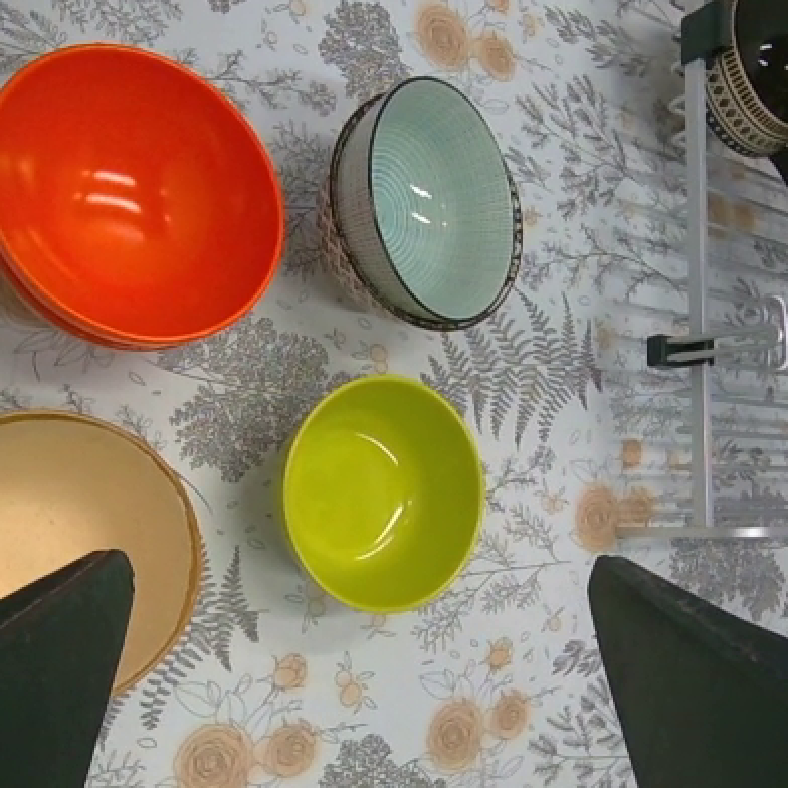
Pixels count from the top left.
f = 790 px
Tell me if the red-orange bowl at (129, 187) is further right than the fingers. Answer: no
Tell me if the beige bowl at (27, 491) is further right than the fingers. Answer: no
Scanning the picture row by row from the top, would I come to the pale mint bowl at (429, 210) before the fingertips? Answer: yes
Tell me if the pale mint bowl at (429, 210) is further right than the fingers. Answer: yes
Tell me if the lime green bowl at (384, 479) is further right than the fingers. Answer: yes
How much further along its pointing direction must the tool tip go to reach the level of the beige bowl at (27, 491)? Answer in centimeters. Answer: 12.1cm
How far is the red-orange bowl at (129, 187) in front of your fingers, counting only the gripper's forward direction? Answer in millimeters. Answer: 208mm
